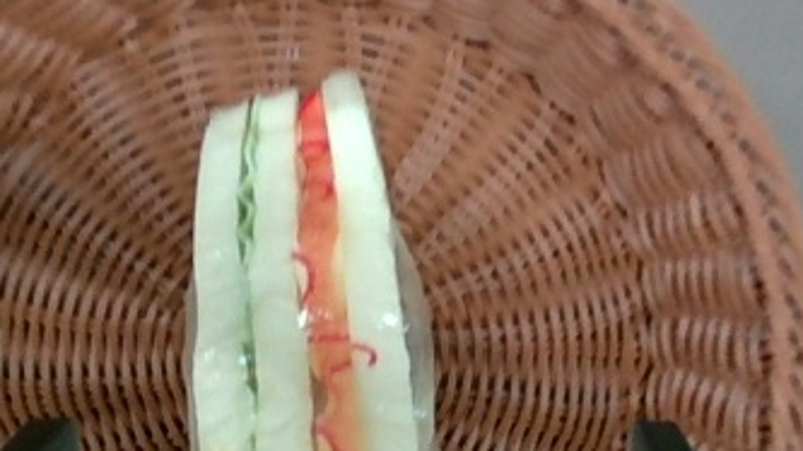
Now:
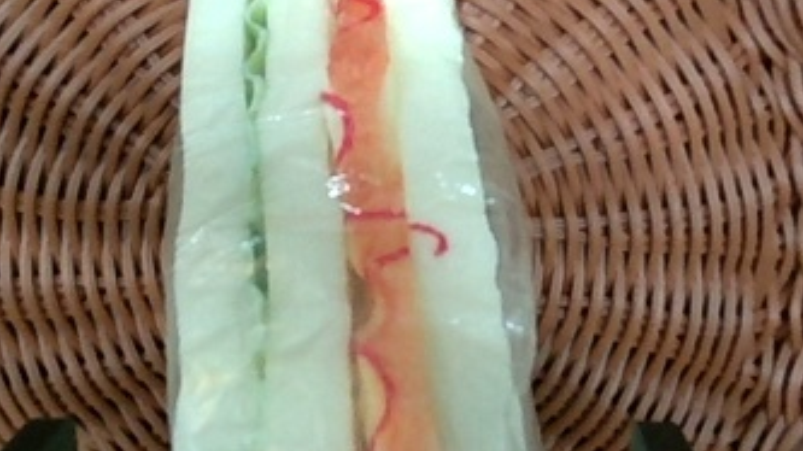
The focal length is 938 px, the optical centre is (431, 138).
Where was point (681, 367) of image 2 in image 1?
[564, 443]
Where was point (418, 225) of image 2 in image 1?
[357, 345]
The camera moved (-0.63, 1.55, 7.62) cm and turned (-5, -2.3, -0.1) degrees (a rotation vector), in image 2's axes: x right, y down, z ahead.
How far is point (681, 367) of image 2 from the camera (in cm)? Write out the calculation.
Same point in image 1: (564, 443)
Lens distortion: small
Without the rotation = (564, 443) rotated by (5, 2.3, 0.1) degrees = (599, 357)
Shift in x = 599 - 681 = -82 px
Pixels from centre = 599 - 431 = 168 px
Depth = (focal length · move right - pixels from centre · move ahead) / shift = (938 · (-0.63) - 168 · 7.62) / (-82) = (-590.94 - 1280.16) / (-82) = -1871.1 / (-82) = 22.8 cm
